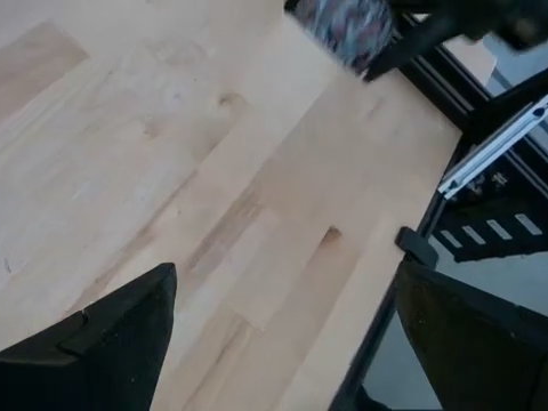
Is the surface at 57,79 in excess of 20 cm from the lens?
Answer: Yes
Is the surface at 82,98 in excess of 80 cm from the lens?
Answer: No
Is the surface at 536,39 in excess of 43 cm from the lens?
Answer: No
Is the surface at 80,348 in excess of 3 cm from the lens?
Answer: Yes
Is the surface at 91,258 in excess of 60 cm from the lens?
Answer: No
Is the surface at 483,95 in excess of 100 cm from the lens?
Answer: No
